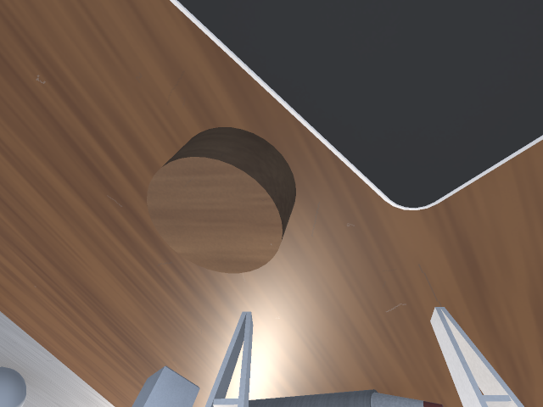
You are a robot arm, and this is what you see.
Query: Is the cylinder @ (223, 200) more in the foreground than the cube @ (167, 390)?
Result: Yes.
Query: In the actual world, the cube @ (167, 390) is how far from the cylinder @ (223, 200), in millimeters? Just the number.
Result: 150
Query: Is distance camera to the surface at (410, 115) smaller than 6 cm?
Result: No.
